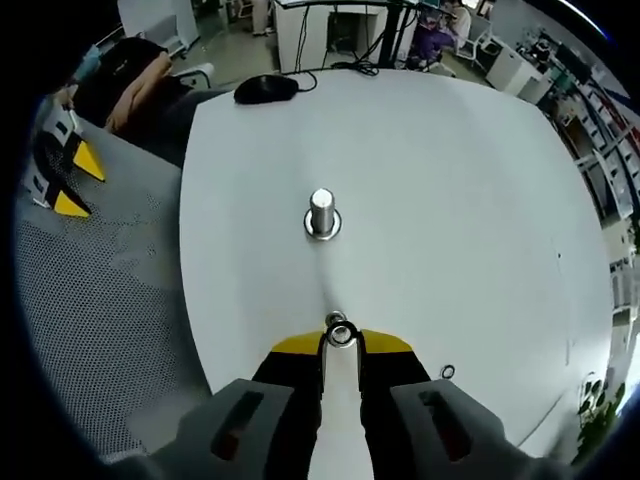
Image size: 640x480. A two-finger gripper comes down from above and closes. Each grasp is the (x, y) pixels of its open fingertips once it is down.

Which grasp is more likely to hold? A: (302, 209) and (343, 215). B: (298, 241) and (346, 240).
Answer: A

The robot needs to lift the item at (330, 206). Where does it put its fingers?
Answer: [[299, 214], [345, 214]]

